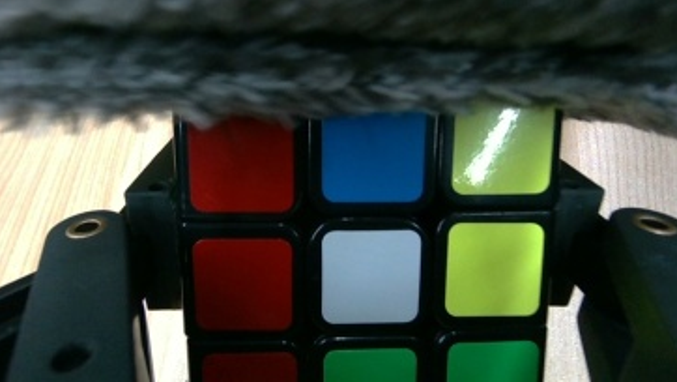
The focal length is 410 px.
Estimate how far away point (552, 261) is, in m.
0.07
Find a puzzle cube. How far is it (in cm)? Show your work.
Location: (369, 257)
Edge pixels: (182, 244), (550, 244)
Apparent size = 550 − 182 = 368 px
Physical size ≈ 6.1 cm
Distance from the camera = focal length × physical size ÷ apparent size = 410 × 6.1 ÷ 368 = 6.8 cm
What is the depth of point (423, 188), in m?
0.07
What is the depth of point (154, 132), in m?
0.21
